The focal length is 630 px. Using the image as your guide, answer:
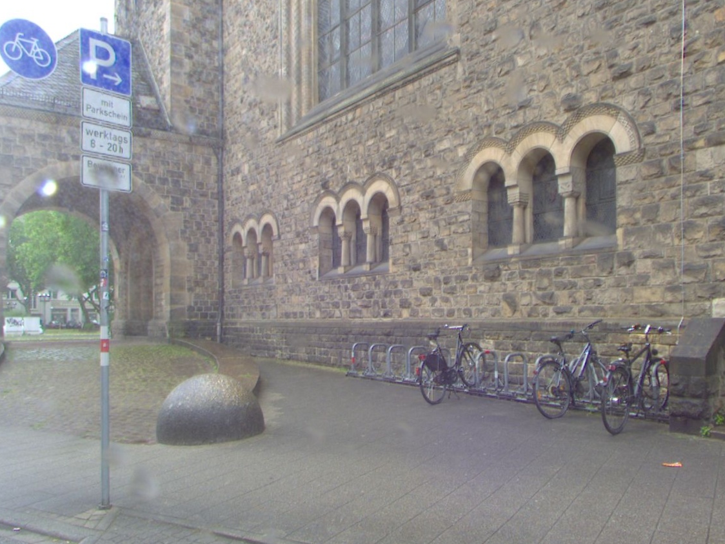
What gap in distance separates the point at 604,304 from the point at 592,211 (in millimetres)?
1505

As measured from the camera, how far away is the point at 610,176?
950cm

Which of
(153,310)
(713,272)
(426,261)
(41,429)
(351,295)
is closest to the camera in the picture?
(713,272)

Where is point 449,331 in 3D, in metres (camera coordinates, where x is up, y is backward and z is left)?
(-1.05, -11.50, -1.58)

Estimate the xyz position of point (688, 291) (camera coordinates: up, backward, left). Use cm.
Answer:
(-24, -800, -412)

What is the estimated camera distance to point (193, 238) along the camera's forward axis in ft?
65.8

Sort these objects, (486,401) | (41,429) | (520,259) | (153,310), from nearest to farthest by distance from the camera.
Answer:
(41,429), (486,401), (520,259), (153,310)

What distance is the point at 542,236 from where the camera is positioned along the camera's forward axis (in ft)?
34.3

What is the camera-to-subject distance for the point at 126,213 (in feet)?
72.9

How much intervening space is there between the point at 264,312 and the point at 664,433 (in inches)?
499

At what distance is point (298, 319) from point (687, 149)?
10445mm

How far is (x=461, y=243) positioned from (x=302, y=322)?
589 cm

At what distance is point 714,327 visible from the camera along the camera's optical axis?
690 cm

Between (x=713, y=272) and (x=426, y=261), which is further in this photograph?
(x=426, y=261)

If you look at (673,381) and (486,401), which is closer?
(673,381)

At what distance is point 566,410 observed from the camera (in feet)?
26.1

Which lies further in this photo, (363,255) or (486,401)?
(363,255)

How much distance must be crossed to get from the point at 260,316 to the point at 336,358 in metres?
4.40

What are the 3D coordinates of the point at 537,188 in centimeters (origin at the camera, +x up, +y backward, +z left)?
(133, -1068, -293)

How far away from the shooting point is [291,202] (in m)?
16.9

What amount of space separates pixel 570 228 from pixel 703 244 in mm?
2102

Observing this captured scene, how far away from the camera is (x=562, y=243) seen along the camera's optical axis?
9759 mm

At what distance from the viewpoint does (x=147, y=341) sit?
2059 centimetres
